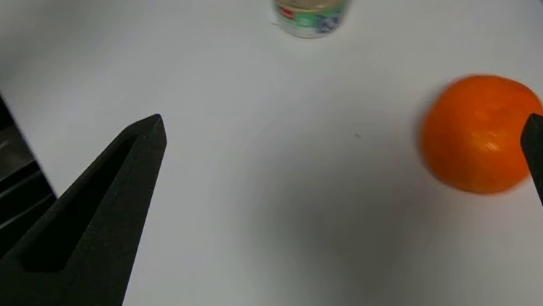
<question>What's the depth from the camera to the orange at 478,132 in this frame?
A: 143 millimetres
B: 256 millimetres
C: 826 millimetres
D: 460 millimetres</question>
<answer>B</answer>
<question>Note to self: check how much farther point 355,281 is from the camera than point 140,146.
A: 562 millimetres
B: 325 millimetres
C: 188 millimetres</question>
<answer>C</answer>
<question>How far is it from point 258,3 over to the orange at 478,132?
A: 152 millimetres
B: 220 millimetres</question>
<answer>B</answer>
